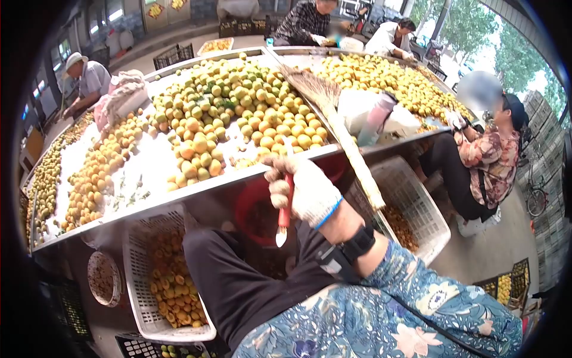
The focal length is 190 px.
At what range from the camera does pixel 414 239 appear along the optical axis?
34.81 inches

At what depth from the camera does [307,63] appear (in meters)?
1.029

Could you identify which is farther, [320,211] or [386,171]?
[386,171]

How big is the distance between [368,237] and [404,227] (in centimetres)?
84.8

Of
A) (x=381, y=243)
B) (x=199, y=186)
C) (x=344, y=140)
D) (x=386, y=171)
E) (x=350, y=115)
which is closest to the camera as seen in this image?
(x=381, y=243)

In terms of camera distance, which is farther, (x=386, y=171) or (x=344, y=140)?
(x=386, y=171)

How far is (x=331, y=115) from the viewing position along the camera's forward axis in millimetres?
645

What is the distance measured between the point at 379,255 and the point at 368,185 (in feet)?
0.921

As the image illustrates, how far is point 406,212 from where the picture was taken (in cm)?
91.4

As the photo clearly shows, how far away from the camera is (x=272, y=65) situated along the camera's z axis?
2.855 feet

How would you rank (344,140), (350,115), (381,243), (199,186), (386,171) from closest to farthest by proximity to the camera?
(381,243)
(199,186)
(344,140)
(350,115)
(386,171)

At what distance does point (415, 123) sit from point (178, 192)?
85.7 centimetres

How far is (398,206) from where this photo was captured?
0.975 meters

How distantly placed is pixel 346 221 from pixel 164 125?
2.515 feet

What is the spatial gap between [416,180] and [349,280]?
77.6cm

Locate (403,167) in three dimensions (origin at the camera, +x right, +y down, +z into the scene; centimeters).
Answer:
(54.7, -4.7, 85.7)

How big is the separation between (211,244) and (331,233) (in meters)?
0.281

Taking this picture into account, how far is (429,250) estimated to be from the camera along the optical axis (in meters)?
0.679

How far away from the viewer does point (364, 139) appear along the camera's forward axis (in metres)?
0.643

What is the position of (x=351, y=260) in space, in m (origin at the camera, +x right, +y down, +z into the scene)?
(0.080, 0.127, 0.252)

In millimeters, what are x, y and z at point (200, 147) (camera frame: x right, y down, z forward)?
(-310, -90, 522)

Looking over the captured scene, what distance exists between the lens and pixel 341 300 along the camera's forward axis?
0.706 feet

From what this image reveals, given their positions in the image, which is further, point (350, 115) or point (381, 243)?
point (350, 115)
